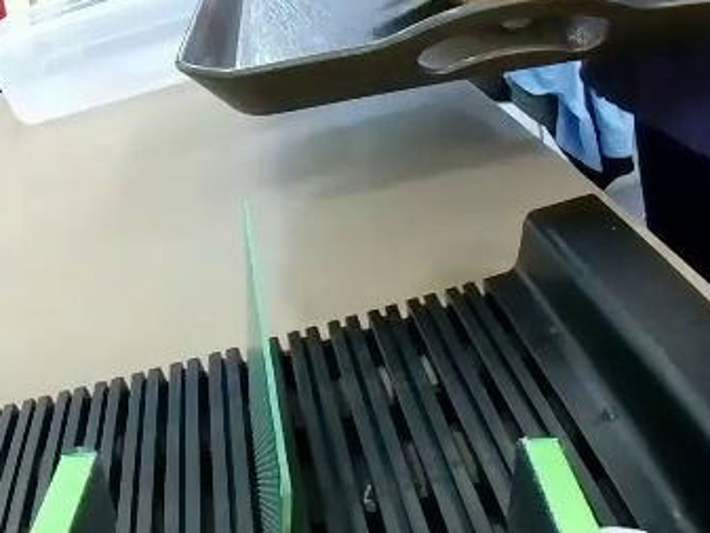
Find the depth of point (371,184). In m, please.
0.426 m
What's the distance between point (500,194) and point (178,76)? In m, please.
0.450 m
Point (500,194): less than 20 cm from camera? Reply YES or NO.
NO
